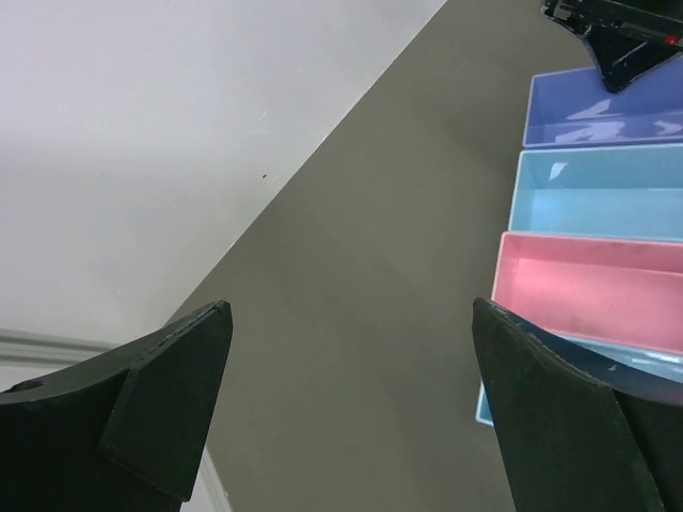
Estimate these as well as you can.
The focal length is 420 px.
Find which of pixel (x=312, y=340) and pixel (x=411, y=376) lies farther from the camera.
pixel (x=312, y=340)
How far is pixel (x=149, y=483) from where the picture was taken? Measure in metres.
0.09
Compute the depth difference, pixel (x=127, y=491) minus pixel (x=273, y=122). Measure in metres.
-0.43
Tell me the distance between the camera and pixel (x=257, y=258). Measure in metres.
0.57
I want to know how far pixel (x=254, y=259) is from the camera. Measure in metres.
0.58
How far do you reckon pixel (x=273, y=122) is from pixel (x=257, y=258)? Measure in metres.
0.18
